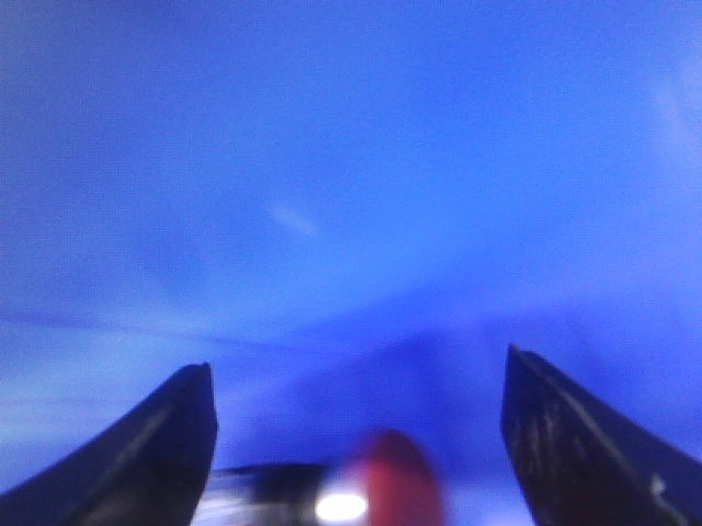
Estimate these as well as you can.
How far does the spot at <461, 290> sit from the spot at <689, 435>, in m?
about 0.070 metres

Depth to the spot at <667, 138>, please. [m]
about 0.149 metres

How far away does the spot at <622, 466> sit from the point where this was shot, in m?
about 0.072 metres

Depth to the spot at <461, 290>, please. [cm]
about 17.2 centimetres

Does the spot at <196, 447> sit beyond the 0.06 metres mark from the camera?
yep

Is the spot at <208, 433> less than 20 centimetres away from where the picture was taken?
yep

